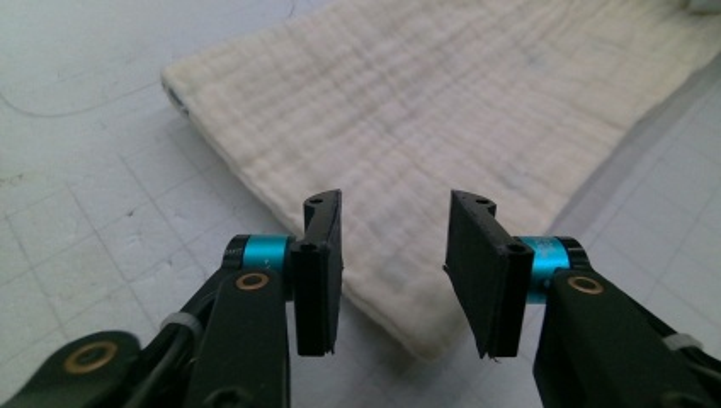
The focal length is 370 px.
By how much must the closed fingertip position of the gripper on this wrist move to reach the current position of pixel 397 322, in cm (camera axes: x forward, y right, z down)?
(0.4, 0.2, 3.0)

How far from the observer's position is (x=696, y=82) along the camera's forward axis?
20.0 centimetres

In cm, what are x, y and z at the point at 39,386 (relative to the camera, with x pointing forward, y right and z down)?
(4.8, -4.2, 2.4)

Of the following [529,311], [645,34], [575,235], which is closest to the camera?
[529,311]

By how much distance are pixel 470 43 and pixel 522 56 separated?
0.096 ft

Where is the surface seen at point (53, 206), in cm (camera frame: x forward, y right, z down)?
(12.8, -10.7, 0.1)

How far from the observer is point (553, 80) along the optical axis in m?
0.190

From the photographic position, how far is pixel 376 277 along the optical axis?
0.408 ft

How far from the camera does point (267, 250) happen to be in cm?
8.0

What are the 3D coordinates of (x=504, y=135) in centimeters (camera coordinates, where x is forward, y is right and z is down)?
(16.6, 6.5, -3.1)

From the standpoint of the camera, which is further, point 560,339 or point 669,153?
point 669,153

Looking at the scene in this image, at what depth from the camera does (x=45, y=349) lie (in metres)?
0.104

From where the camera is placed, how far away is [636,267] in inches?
5.35

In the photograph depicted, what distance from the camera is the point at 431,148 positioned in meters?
0.157

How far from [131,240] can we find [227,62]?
0.275ft

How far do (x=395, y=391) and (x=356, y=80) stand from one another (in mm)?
133

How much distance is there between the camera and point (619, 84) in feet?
0.634

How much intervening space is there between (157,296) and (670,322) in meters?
0.171

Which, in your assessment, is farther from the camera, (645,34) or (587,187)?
(645,34)

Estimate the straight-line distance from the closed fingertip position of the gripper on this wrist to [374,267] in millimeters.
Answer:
20

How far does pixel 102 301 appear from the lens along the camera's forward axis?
0.369 feet

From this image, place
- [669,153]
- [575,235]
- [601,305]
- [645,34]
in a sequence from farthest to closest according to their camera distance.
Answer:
[645,34]
[669,153]
[575,235]
[601,305]

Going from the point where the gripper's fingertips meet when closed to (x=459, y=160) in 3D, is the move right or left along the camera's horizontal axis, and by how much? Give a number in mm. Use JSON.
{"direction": "right", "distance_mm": 32}

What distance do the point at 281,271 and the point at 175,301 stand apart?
2.25 inches

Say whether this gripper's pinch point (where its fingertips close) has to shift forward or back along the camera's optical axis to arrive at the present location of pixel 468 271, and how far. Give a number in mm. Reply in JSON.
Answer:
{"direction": "back", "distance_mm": 26}

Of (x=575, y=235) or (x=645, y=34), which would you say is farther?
(x=645, y=34)

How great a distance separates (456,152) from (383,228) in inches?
1.99
